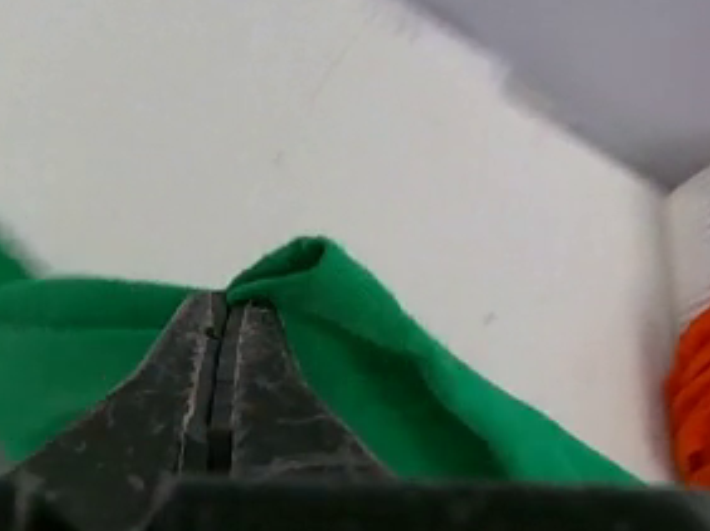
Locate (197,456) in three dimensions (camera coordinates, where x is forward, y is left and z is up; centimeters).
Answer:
(8.8, 1.4, -1.7)

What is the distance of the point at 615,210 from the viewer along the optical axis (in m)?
0.913

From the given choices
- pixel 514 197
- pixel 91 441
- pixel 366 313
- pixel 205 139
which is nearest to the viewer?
pixel 91 441

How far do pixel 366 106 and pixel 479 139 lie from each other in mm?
124

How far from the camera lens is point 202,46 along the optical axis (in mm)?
655

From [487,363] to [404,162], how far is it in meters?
0.160

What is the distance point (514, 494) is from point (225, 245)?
1.909ft

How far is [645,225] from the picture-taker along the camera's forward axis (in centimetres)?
94.0

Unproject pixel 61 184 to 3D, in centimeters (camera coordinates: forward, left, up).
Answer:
(54.8, 16.7, 4.6)

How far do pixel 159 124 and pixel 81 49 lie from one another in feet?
0.218

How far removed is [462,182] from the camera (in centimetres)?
78.5

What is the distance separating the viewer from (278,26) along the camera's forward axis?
2.328 ft

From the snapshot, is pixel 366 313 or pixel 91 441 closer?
pixel 91 441

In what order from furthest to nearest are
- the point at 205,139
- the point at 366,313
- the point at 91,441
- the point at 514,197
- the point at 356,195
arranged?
the point at 514,197, the point at 356,195, the point at 205,139, the point at 366,313, the point at 91,441

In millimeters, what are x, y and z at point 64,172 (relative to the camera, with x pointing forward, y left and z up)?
(553, 167, 53)

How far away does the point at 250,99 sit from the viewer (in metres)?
0.667

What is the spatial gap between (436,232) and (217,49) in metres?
0.212

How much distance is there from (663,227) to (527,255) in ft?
0.707

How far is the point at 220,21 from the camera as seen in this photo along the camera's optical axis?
0.673m

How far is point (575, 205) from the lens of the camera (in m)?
0.876

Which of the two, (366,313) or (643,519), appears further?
(366,313)

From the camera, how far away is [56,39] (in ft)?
1.895
